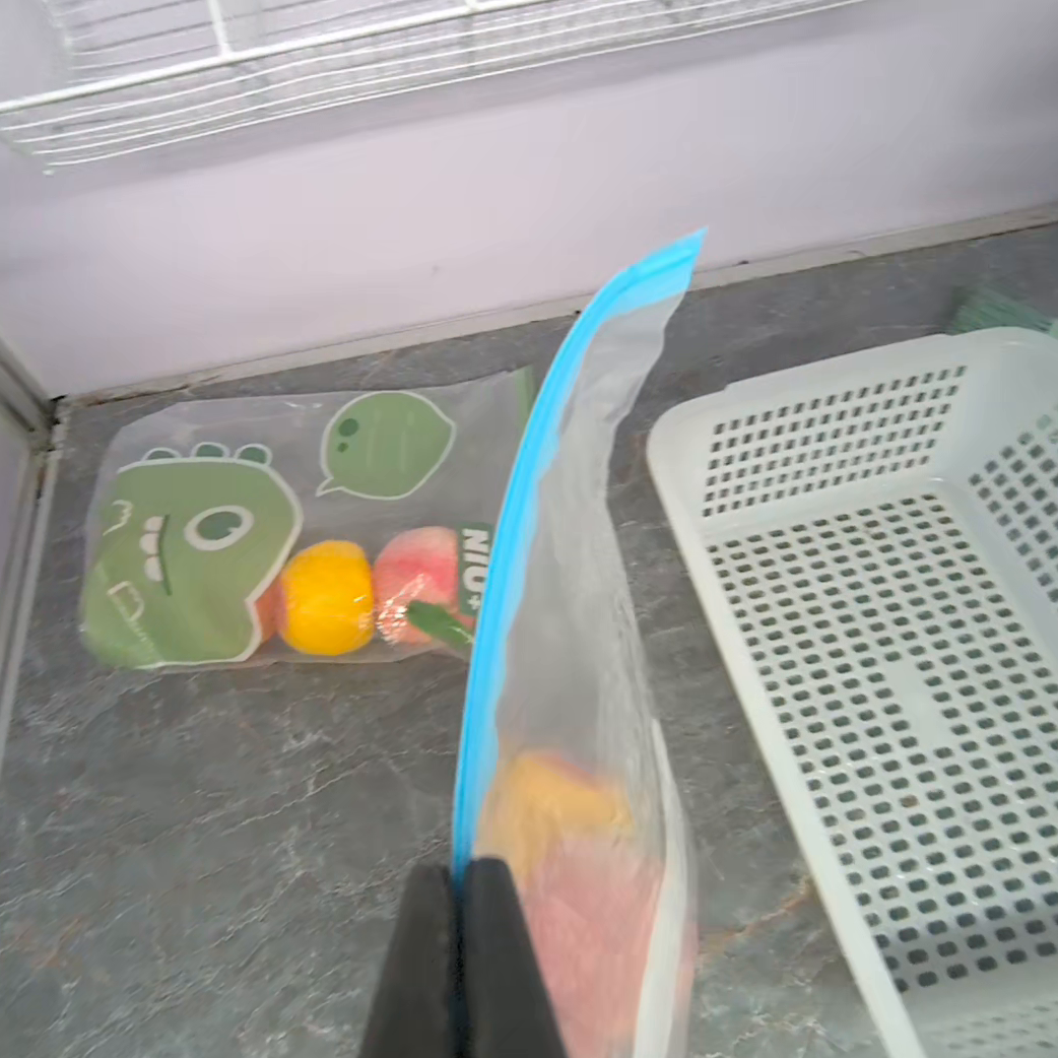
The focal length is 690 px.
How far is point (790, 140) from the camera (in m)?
0.559
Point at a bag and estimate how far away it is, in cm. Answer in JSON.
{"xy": [285, 517], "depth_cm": 46.7}
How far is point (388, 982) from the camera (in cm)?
7.3
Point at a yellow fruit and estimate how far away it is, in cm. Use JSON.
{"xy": [326, 577], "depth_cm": 43.9}
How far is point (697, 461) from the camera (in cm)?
45.1
